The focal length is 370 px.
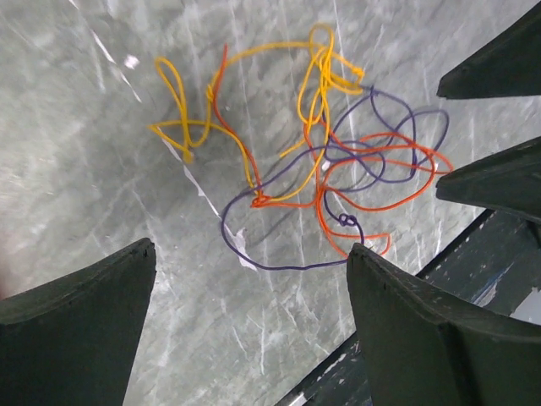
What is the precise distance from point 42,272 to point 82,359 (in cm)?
13.8

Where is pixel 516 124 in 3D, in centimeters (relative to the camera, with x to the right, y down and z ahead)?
(23.2, -7.3, 34.3)

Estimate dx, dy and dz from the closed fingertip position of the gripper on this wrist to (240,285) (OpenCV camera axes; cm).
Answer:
(-1.3, 3.9, 10.3)

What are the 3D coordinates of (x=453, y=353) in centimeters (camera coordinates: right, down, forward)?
(3.3, 2.7, 6.5)

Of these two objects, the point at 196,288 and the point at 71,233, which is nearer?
the point at 71,233

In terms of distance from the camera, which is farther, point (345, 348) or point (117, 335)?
point (345, 348)

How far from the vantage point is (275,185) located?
0.251m

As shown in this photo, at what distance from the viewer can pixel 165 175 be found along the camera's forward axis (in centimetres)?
22.0

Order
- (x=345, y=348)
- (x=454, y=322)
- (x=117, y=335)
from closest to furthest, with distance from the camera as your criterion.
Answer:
(x=454, y=322)
(x=117, y=335)
(x=345, y=348)

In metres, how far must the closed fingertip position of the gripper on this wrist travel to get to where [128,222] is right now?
0.101

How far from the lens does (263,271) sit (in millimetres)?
257

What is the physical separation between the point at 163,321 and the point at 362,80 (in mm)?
216

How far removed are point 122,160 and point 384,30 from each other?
0.204 meters

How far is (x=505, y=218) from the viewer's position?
1.166 feet

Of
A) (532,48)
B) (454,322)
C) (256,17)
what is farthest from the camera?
(256,17)

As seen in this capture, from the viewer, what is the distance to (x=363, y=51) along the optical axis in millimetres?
262

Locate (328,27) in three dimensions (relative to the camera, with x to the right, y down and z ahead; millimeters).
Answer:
(39, -119, 248)

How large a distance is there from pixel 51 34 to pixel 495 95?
0.764 feet

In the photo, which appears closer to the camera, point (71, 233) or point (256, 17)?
point (71, 233)

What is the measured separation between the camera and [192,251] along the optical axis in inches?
9.23

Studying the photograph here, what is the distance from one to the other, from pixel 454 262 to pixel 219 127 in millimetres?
250

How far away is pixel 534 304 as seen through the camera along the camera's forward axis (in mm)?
395

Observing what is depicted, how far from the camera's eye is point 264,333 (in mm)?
266

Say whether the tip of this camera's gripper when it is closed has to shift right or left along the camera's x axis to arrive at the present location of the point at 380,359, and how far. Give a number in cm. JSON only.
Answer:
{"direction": "right", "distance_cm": 3.9}

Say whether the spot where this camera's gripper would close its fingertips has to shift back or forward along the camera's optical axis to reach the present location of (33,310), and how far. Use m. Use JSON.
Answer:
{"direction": "back", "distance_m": 0.074}

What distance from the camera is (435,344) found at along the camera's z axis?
7.1cm

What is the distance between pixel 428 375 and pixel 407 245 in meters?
0.249
